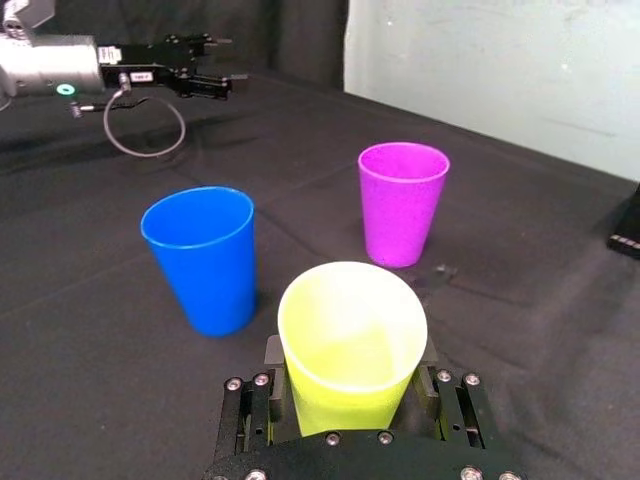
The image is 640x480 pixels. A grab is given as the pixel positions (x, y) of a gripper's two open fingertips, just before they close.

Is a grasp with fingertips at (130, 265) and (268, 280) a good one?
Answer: Yes

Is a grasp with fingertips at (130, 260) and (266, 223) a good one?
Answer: Yes

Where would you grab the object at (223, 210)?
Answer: [[135, 271], [275, 239]]

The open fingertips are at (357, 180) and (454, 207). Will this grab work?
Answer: Yes

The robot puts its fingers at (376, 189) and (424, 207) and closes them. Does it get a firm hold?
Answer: No

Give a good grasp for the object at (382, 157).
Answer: [[343, 192], [457, 202]]

